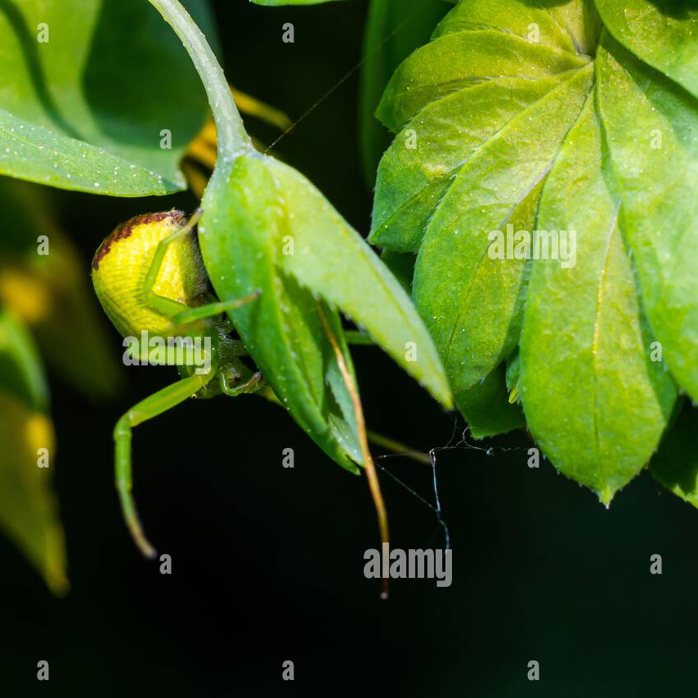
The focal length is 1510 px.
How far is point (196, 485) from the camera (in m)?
0.08
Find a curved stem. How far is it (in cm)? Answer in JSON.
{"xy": [364, 446], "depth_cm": 4.8}
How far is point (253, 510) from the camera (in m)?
0.08
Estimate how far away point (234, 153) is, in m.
0.05
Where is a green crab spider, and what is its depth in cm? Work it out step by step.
Location: (162, 319)
Edge pixels: (155, 555), (162, 214)
Span in pixels = sqrt((162 - 155)^2 + (555 - 214)^2) = 341 px
Actual span ≈ 1.2 cm
Distance from the camera = focal length * actual span / span in pixels = 1510 * 1.2 / 341 = 5.3 cm
